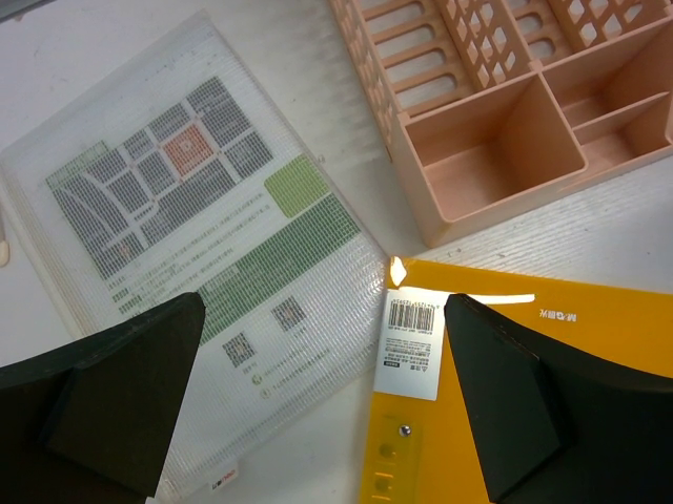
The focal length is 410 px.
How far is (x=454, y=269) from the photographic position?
0.287 meters

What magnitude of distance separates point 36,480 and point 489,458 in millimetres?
102

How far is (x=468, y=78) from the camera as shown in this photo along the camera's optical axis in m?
0.315

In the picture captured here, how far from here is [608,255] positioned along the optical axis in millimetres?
288

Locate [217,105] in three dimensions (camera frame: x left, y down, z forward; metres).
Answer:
(0.100, -0.124, 0.333)

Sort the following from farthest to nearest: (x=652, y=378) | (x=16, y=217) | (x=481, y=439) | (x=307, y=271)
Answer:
(x=16, y=217)
(x=307, y=271)
(x=481, y=439)
(x=652, y=378)

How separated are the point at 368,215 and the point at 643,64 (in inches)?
7.75

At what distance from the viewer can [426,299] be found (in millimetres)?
282

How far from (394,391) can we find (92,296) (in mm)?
243

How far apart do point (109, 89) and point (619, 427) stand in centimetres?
40.8

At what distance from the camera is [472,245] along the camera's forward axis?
11.77 inches

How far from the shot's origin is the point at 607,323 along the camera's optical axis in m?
0.276

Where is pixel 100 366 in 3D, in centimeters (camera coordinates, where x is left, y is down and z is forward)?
(5.1, 2.4, 8.8)

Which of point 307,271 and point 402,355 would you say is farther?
point 307,271

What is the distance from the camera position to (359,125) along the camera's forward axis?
32.1 cm

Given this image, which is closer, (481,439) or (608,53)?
(481,439)

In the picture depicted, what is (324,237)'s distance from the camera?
309mm

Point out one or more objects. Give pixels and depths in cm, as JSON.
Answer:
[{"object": "pouch", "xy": [201, 242], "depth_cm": 31.7}]
